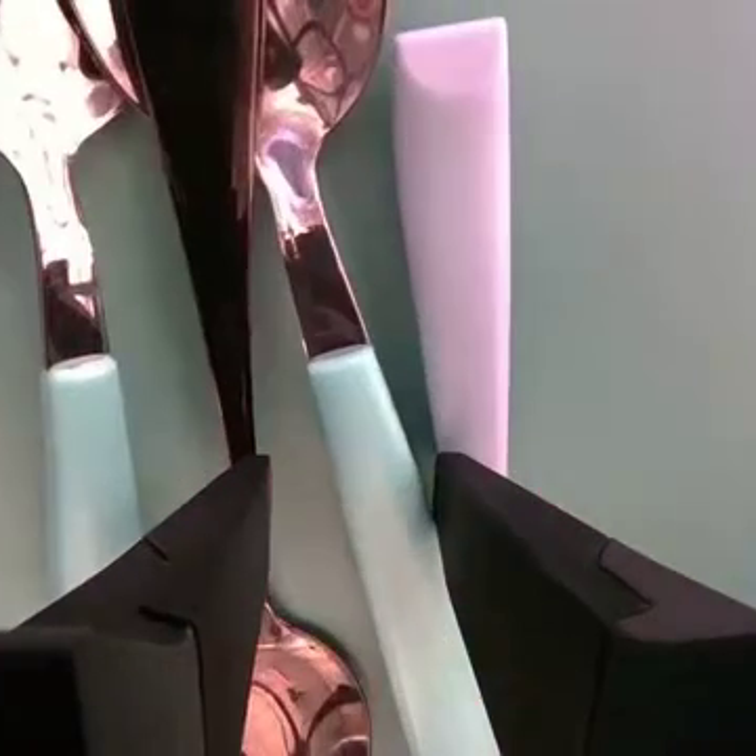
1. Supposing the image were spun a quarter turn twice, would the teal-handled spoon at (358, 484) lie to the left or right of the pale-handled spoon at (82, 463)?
left
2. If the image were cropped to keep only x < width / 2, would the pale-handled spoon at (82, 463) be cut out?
no
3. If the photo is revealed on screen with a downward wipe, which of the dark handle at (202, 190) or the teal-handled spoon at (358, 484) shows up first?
the dark handle
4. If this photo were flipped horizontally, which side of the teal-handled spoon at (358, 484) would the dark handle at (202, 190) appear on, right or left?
right
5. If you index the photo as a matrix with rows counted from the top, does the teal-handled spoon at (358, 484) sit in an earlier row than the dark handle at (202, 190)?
no
